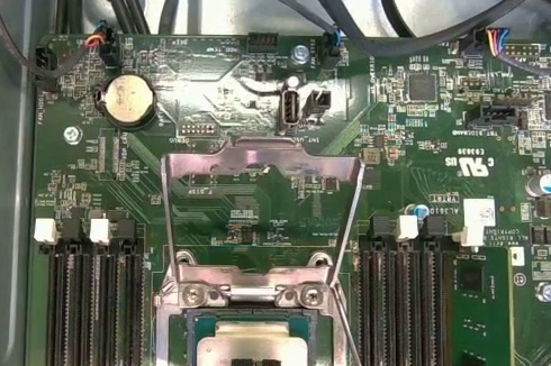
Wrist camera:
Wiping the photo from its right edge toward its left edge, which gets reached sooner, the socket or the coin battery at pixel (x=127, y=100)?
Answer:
the socket
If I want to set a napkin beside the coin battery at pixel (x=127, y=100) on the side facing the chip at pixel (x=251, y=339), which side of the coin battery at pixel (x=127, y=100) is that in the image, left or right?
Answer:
right
